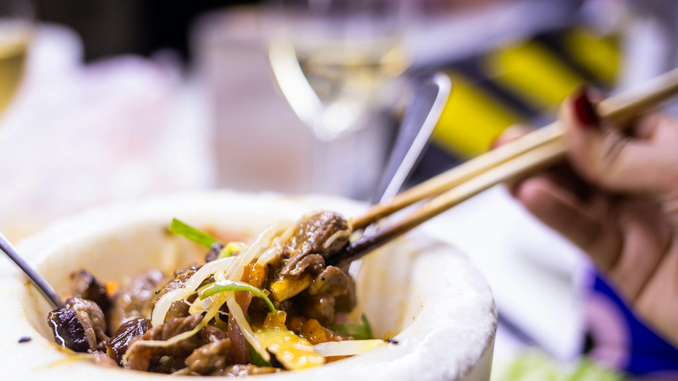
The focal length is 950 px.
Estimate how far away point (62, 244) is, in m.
0.35
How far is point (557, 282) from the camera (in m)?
0.57
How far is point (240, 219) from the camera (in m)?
0.38
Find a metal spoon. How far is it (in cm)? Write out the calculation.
Position in the image: (413, 132)
Endpoints: (381, 203), (441, 72)
Size in the image = √((441 − 381)² + (203 − 72)²) = 144 px
Actual size ≈ 6.0 cm
Depth = focal length × actual size ÷ size in the image = 950 × 6.0 ÷ 144 = 39.6 cm
